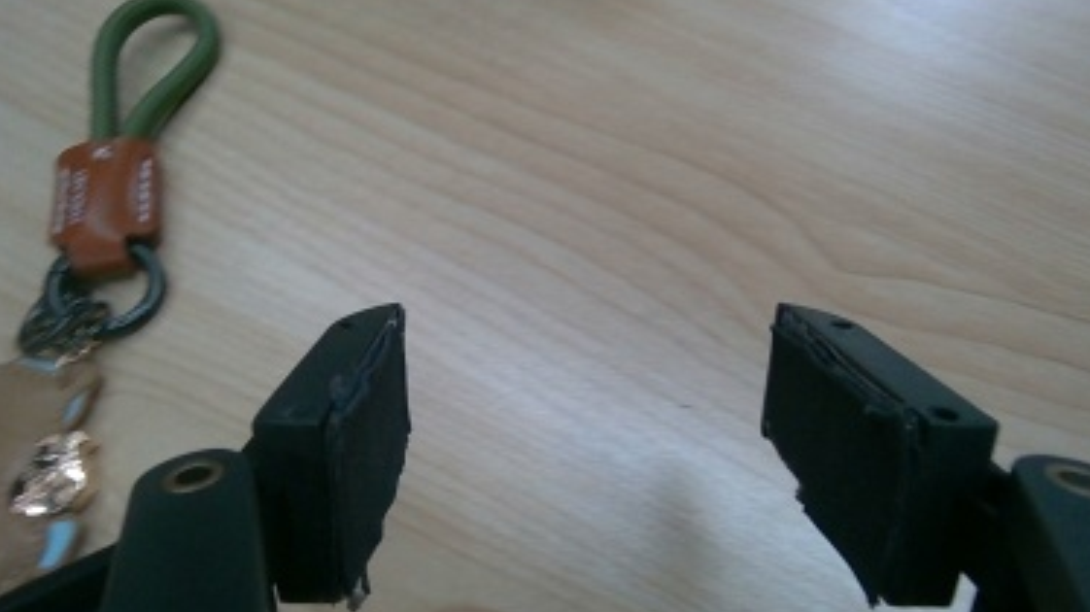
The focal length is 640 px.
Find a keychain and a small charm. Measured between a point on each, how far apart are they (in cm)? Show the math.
Keychain: pixel (4, 499), depth: about 14.2 cm
Small charm: pixel (53, 485), depth: about 14.2 cm
Gap in the image plane: about 1.2 cm
Depth gap = 14.2 - 14.2 = 0.0 cm
Total distance = sqrt(gap in the image plane^2 + depth gap^2) = sqrt(1.2^2 + 0.0^2) = 1.2 cm
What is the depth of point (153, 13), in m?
0.203
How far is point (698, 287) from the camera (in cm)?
16.1
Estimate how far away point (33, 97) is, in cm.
19.9
